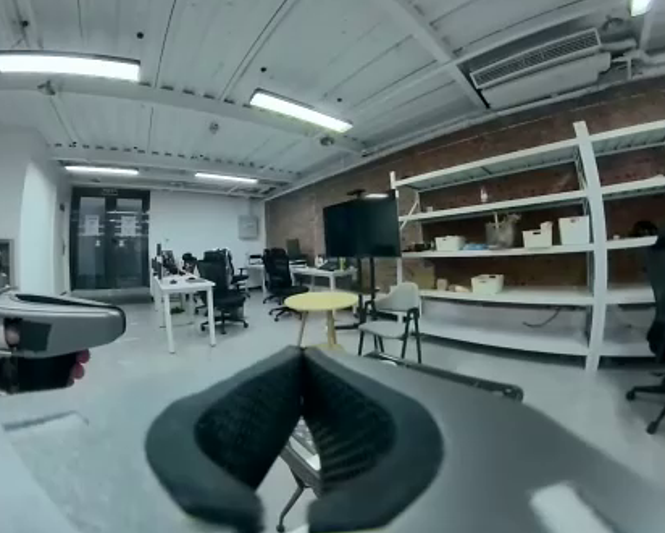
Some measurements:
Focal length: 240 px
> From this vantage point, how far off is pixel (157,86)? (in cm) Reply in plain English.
Pixel (157,86) has a depth from the camera of 173 centimeters.
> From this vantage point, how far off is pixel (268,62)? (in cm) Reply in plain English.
Pixel (268,62) has a depth from the camera of 175 centimeters.
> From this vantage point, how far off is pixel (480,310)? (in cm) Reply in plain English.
Pixel (480,310) has a depth from the camera of 280 centimeters.
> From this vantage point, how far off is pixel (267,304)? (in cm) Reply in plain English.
Pixel (267,304) has a depth from the camera of 494 centimeters.
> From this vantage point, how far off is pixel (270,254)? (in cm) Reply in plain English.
Pixel (270,254) has a depth from the camera of 436 centimeters.
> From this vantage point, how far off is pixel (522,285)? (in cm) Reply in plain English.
Pixel (522,285) has a depth from the camera of 243 centimeters.
